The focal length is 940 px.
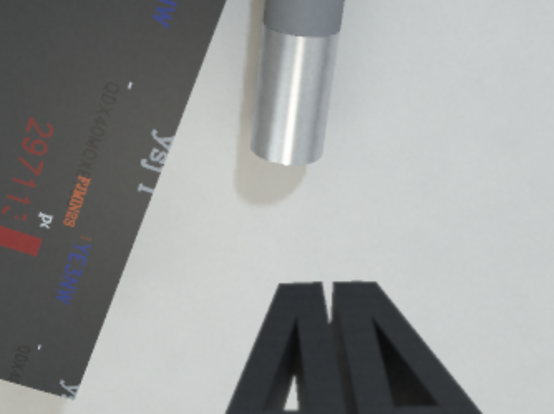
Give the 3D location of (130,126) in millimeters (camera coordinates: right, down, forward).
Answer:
(-25, -14, 160)

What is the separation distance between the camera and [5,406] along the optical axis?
220 millimetres

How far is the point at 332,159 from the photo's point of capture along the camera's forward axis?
0.639ft

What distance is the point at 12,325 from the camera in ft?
0.584

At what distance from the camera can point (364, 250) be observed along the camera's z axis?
20.5 cm

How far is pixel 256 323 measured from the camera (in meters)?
0.212

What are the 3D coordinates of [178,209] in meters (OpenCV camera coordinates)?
(-0.021, 0.001, 0.198)

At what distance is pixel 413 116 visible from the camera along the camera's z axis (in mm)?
191

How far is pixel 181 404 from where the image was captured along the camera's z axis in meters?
0.222

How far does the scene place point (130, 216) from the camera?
0.552 ft

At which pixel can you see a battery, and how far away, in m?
(302, 17), 0.166 m
